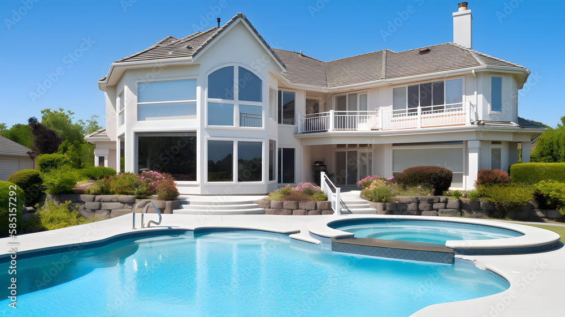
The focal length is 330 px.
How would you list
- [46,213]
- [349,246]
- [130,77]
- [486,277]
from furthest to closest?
1. [130,77]
2. [46,213]
3. [349,246]
4. [486,277]

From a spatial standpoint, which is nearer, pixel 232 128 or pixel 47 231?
pixel 47 231

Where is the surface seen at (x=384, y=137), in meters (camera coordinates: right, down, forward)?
(5.54, -1.12, 18.09)

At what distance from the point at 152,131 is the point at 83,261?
27.4 ft

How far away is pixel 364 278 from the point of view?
6641 mm

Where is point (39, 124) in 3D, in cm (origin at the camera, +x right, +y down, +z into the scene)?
(-2856, -401, 3912)

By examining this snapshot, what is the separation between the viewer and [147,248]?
8477mm

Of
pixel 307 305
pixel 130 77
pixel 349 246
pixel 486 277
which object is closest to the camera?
pixel 307 305

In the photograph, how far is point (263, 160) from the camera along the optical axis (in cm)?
1545

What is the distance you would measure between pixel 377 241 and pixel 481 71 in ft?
41.7

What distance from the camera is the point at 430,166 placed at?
1466cm

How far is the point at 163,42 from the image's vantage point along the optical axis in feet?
56.3

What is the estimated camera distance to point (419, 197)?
13.7 meters

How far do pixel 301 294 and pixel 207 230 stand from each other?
510cm

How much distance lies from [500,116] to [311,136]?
957 cm

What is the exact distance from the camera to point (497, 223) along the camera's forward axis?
10.7 metres

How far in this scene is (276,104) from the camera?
681 inches

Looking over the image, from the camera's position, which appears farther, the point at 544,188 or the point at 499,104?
the point at 499,104

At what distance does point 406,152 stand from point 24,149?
34167 mm

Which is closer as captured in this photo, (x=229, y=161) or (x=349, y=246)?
(x=349, y=246)

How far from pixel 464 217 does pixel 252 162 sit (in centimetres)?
924

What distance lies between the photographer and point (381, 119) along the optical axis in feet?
59.4

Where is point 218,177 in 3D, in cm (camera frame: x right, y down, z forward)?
(-278, 83, 1458)
